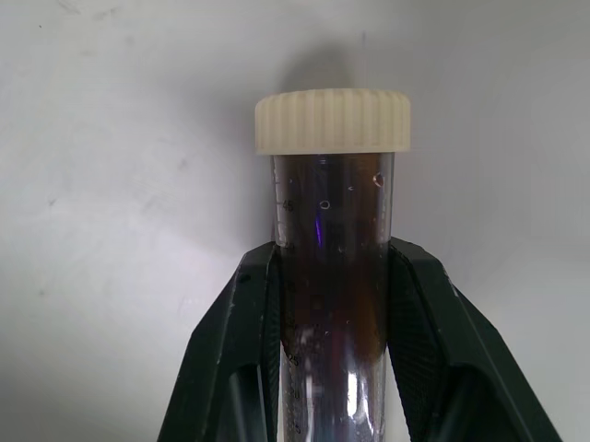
Q: Tell me how far it is between the brown tube seen at (332, 277) and the point at (296, 378). [cm]
A: 2.7 cm.
Q: Work out how far the brown tube seen at (332, 277) is from the camera's viewpoint. [cm]
A: 7.7 cm.
Q: Depth of the point at (141, 74) from the viewer? [cm]
A: 9.6 cm.
Q: From where the camera is, is the point at (514, 388) the more distant one compared to the point at (289, 192)?
A: No.
